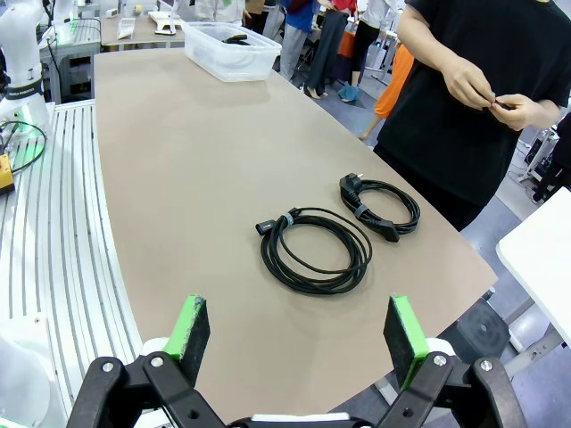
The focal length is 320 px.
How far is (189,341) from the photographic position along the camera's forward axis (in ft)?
0.335

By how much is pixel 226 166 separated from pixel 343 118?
287.3cm

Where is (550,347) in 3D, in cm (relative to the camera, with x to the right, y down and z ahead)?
(68.7, 32.9, 59.0)

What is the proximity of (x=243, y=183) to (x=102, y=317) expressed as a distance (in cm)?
33.1

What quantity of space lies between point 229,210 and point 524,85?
67.9 cm

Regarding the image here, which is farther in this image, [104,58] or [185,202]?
[104,58]

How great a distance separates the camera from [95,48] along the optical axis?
4.913ft

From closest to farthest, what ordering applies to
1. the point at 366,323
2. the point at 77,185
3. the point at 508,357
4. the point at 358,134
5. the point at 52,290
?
the point at 366,323 → the point at 52,290 → the point at 77,185 → the point at 508,357 → the point at 358,134

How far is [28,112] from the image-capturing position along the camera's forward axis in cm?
67.5

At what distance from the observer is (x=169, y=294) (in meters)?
0.358

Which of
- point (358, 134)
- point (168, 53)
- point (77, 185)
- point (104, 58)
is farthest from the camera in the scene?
point (358, 134)

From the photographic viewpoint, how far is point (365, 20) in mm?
2962

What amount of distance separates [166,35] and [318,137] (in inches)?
64.75

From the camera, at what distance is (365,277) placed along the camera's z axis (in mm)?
454

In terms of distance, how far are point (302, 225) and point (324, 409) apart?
281 mm

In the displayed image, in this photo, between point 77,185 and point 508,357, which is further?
point 508,357

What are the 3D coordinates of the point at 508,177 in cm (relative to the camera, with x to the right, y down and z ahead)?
(289.3, -57.0, 350.4)

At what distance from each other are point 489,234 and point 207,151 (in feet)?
8.533

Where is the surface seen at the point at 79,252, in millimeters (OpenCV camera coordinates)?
(-391, 59, 518)

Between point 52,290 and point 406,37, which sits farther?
point 406,37

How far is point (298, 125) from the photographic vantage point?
75.8cm

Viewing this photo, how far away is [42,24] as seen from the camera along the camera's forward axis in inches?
52.83

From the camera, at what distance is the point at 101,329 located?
1.424 ft
